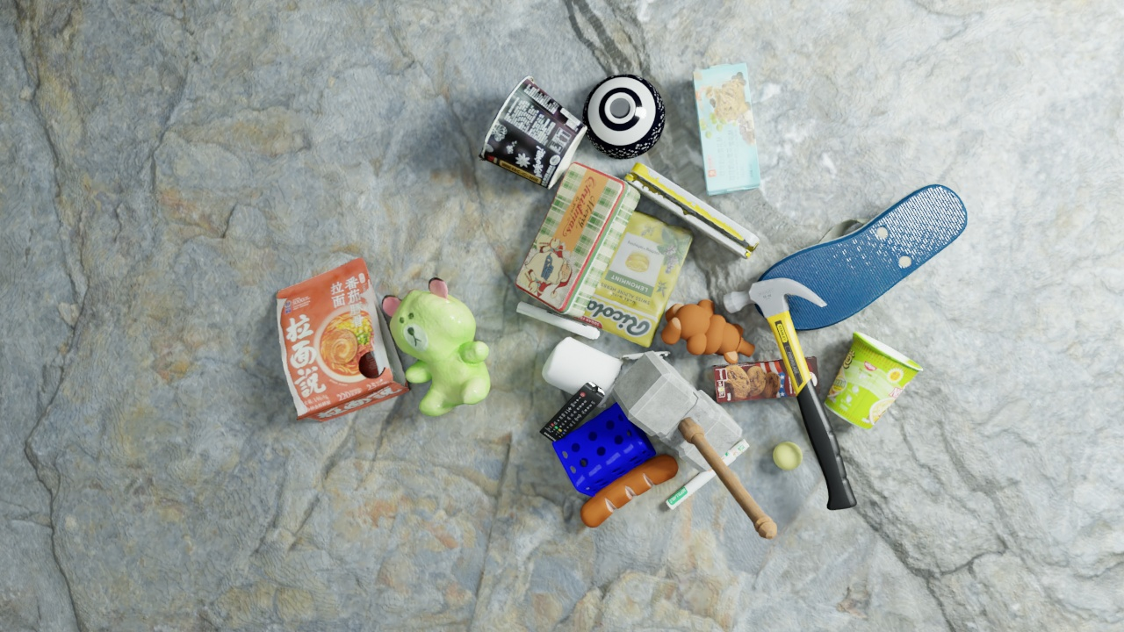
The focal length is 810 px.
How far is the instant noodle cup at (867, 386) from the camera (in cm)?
109.3
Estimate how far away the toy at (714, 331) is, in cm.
114.3
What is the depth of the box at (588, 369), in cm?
115.8
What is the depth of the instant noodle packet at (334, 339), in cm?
124.9
